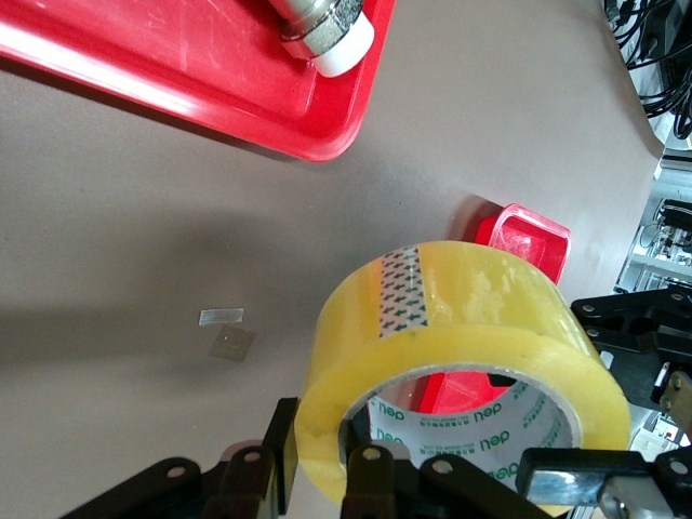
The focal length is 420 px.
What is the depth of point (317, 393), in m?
0.128
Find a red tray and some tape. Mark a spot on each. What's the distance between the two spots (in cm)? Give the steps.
Red tray: pixel (205, 62), depth: about 22.5 cm
Tape: pixel (436, 307), depth: about 12.0 cm
Offset in the image plane: about 15.9 cm
Depth offset = 22.5 - 12.0 = 10.5 cm
Straight-line distance = sqrt(offset in the image plane^2 + depth offset^2) = sqrt(15.9^2 + 10.5^2) = 19.1 cm
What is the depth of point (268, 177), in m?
0.276
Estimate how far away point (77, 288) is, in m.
0.217
